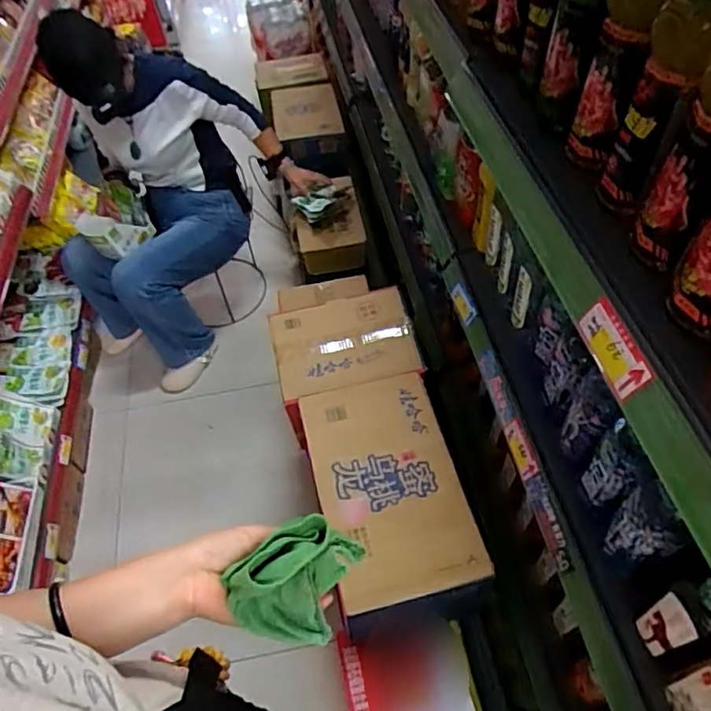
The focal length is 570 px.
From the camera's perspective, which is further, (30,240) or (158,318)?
(30,240)

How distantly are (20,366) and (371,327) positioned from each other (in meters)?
1.168

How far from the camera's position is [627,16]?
471mm

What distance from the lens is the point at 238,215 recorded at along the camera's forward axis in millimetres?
1671

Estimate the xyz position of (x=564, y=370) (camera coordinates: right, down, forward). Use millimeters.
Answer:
(264, 19, 721)

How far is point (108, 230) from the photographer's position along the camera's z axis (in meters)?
1.502

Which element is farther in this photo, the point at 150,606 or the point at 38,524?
the point at 38,524

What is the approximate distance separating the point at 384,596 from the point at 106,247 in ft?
3.891

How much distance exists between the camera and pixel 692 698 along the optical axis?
0.545 meters

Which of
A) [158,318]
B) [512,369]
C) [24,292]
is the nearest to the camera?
[512,369]

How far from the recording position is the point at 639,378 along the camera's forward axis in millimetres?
454

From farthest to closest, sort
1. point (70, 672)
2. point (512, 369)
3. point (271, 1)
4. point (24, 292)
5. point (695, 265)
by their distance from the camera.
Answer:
1. point (271, 1)
2. point (24, 292)
3. point (512, 369)
4. point (695, 265)
5. point (70, 672)

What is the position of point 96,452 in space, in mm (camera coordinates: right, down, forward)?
(-784, 294, 1729)

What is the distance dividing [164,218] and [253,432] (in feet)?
2.294

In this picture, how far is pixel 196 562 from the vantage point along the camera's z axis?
1.523 feet

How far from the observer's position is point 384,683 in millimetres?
945

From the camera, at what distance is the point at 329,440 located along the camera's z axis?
95.8 centimetres

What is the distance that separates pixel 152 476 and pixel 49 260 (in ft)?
2.620

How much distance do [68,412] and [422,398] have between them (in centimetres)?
116.0

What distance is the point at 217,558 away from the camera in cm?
47.2

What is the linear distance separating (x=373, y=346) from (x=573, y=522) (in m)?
0.476

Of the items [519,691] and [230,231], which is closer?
[519,691]

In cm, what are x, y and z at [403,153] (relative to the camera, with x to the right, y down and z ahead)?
(13.4, -56.9, 161.3)
